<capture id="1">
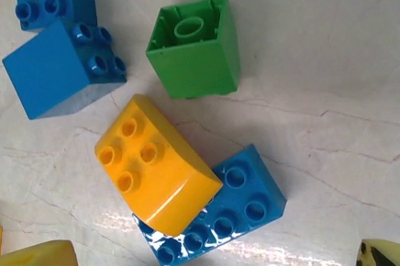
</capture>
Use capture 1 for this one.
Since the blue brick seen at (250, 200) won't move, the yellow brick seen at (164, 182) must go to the right in the image to meet it.
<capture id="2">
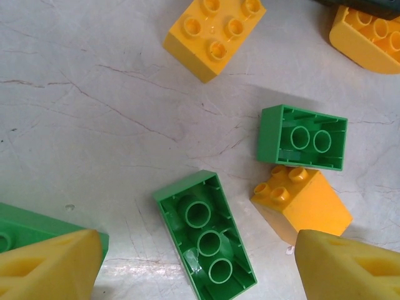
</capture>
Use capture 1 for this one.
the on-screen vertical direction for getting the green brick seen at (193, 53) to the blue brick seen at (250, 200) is down
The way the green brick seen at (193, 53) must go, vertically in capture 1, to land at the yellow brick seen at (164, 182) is down.
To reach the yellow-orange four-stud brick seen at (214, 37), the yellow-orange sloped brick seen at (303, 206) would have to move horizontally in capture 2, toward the left.
